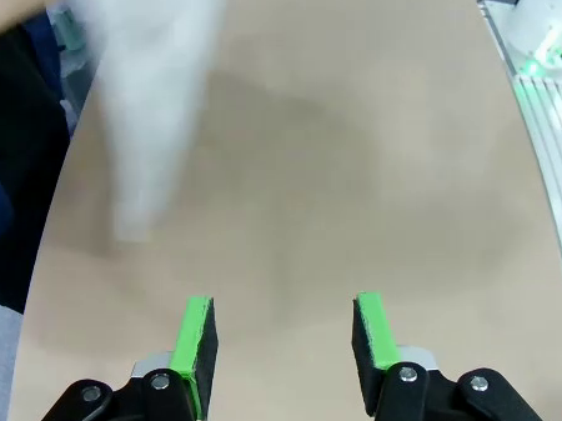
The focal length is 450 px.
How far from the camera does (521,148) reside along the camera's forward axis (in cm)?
53.4

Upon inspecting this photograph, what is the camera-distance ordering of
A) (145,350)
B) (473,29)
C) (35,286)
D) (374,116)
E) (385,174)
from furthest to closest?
(473,29)
(374,116)
(385,174)
(35,286)
(145,350)

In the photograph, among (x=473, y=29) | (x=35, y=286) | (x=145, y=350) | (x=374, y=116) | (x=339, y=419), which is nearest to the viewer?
(x=339, y=419)

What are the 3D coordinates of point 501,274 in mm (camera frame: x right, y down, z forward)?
(241, 71, 454)

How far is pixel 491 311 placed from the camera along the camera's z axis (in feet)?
1.43

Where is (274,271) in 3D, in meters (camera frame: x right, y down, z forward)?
(-0.007, 0.062, 0.457)

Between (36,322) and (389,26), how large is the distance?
24.49 inches

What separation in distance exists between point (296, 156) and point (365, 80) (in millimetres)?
159

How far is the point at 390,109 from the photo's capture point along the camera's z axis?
1.838 feet

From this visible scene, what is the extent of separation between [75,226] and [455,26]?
0.62 m

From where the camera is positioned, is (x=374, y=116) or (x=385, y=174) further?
(x=374, y=116)

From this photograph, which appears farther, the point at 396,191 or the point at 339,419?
the point at 396,191

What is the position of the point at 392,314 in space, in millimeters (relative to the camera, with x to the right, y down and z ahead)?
(111, 104, 436)

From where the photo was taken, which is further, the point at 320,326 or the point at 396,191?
the point at 396,191

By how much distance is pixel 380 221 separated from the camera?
19.06 inches

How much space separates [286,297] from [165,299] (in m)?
0.12

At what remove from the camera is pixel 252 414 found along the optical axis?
390 millimetres

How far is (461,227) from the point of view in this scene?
1.576 feet

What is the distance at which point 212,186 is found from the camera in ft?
1.65

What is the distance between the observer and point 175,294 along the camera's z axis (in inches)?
17.49

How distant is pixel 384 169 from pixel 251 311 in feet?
0.73

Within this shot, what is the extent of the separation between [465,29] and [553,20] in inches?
10.22

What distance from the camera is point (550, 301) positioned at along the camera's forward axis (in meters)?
0.44
